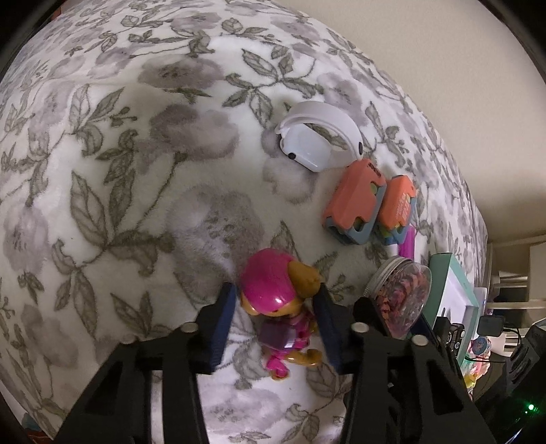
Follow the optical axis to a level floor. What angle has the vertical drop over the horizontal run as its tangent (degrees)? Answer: 68
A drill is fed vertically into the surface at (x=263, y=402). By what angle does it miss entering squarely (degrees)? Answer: 0
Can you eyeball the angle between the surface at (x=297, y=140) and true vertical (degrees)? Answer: 84
